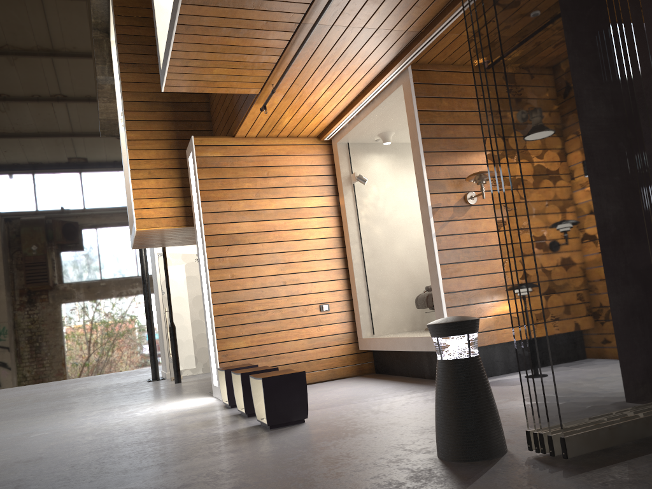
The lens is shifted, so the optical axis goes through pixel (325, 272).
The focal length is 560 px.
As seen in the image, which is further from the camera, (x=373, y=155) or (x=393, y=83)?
(x=373, y=155)

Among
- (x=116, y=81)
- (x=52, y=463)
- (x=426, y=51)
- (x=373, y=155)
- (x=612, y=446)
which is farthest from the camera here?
(x=116, y=81)

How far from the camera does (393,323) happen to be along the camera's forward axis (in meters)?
7.04

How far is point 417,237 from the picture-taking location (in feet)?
24.0

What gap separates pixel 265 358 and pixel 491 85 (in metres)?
4.57

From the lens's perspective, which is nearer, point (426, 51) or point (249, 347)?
point (426, 51)

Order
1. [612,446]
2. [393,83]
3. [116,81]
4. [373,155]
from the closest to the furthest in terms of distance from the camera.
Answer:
[612,446]
[393,83]
[373,155]
[116,81]

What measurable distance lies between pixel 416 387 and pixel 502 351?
36.4 inches

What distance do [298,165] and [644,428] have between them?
5.22 metres

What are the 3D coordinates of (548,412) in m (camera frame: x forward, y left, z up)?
(2.56, -1.01, -0.63)

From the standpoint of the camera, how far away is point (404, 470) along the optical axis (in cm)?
271

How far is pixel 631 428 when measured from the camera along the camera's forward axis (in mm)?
2610

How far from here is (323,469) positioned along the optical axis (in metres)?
2.91

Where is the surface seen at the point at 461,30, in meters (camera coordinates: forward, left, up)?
(4.85, -1.17, 2.08)

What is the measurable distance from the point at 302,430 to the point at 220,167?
3732mm

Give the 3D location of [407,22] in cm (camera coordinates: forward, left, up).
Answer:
(459, -67, 204)

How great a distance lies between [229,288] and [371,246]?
6.04 feet

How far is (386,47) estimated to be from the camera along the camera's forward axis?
16.3ft

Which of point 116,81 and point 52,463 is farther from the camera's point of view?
point 116,81

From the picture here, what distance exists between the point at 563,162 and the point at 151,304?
31.1 ft

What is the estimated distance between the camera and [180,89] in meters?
5.29

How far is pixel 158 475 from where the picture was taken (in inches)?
128

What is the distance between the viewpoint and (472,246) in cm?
536
